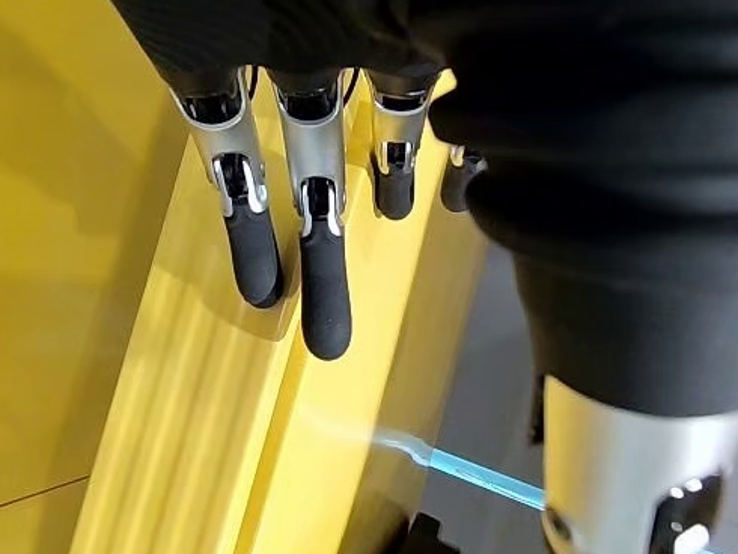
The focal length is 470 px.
distance from camera to the point at (x=12, y=532) (centimetres)	42.4
the point at (x=348, y=194) or the point at (x=0, y=319) in front	point at (x=348, y=194)
the point at (x=378, y=35) distance to camera (centimetres)	6.7
the point at (x=320, y=548) minus the point at (x=264, y=127) depth (centimetres)	6.3
Euclidean distance the point at (x=12, y=532) to the point at (x=264, y=127) (centimetres)	50.5
distance between the point at (x=378, y=35) and the point at (x=348, y=194) (centimetres)	9.5
distance from the point at (x=320, y=548) to the point at (x=0, y=319) (centimetres)	33.4
